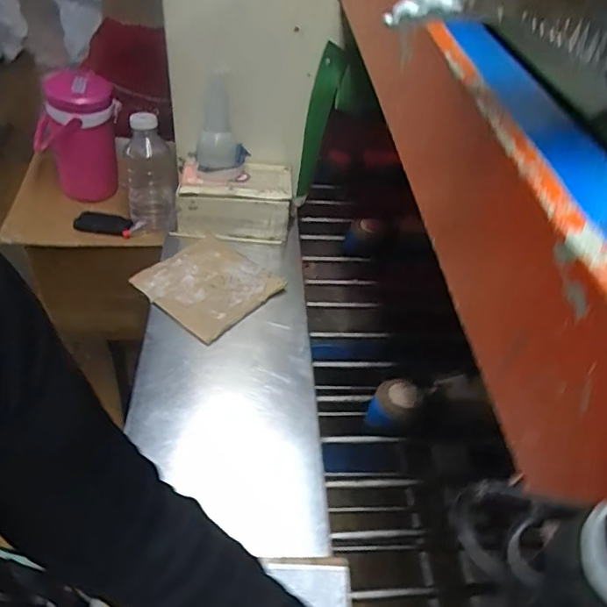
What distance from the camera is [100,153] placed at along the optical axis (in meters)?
1.141

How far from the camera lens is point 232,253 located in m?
0.895

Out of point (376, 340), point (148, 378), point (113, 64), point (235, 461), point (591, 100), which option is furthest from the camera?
point (113, 64)

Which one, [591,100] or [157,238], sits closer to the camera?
[591,100]

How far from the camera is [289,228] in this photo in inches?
38.89

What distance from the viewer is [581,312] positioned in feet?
0.607

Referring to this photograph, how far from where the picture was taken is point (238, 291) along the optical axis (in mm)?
825

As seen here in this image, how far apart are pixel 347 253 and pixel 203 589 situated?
2.377 feet

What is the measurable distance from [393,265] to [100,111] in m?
0.634

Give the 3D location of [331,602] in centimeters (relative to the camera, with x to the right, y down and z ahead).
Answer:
(2.8, 29.8, 51.8)

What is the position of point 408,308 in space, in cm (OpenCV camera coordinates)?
(18.4, 0.8, 91.4)

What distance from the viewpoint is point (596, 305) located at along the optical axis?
0.173 meters

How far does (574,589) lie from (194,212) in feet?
2.736

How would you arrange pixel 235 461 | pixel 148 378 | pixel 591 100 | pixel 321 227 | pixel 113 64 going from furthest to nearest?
pixel 113 64 → pixel 321 227 → pixel 148 378 → pixel 235 461 → pixel 591 100

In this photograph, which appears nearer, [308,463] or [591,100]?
[591,100]

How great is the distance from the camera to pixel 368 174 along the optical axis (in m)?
1.190

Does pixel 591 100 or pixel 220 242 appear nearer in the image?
pixel 591 100

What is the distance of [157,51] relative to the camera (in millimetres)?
1087

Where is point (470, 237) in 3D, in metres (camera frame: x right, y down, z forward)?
(0.274, -0.109, 0.851)

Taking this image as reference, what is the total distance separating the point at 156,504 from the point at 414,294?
2.032 ft

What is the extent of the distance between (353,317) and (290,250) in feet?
0.585

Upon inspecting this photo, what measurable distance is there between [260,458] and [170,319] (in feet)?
0.851

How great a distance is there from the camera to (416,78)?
0.471m
